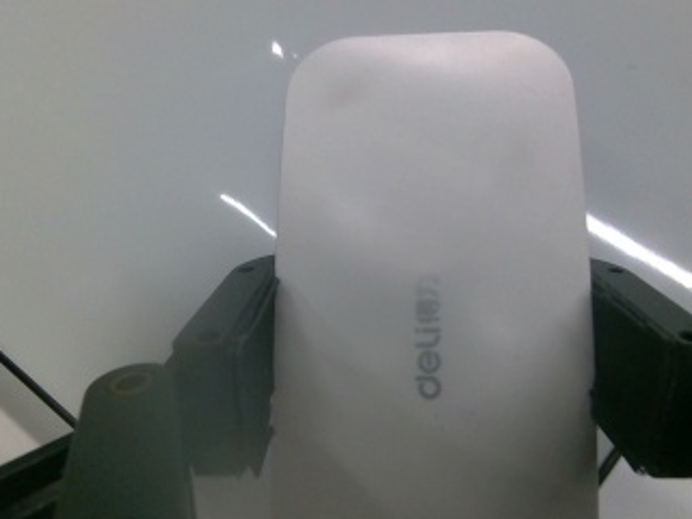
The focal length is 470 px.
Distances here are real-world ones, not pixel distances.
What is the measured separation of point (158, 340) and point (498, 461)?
0.125 metres

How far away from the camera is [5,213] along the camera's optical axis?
0.604 ft

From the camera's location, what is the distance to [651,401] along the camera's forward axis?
0.216ft

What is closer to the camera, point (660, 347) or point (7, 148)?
point (660, 347)

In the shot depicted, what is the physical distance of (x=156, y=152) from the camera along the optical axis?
172 mm

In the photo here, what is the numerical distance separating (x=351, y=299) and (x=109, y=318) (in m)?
0.119

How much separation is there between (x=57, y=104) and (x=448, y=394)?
0.182 metres

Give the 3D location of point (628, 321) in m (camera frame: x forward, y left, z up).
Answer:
(0.071, -0.045, -0.010)

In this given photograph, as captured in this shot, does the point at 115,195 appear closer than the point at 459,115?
No

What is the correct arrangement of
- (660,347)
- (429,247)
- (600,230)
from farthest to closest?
1. (600,230)
2. (429,247)
3. (660,347)

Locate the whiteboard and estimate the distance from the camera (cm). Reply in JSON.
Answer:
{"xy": [87, 130], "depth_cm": 18.0}

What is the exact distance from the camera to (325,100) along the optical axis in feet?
0.309

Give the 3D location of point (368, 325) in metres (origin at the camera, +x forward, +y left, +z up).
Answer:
(0.084, -0.004, -0.012)

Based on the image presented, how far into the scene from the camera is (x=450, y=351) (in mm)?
81

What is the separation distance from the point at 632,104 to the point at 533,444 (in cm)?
11.3

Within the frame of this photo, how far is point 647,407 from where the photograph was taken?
67 millimetres

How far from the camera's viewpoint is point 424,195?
3.43 inches

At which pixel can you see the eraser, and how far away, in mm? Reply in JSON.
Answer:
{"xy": [433, 282], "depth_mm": 84}

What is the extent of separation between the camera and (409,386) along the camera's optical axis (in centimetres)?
8.1
